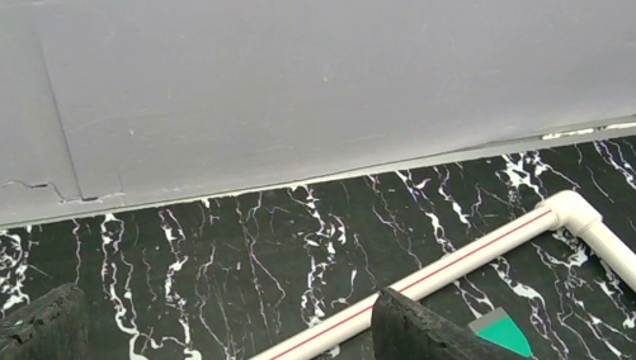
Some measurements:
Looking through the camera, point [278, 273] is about 54.9 cm away.
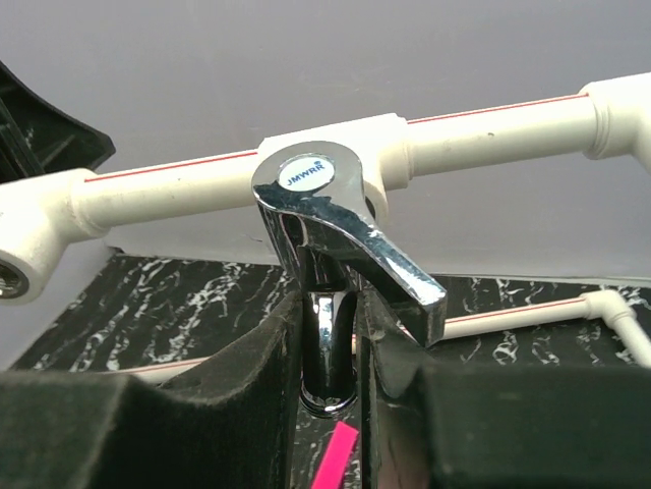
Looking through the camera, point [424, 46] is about 50.5 cm away.
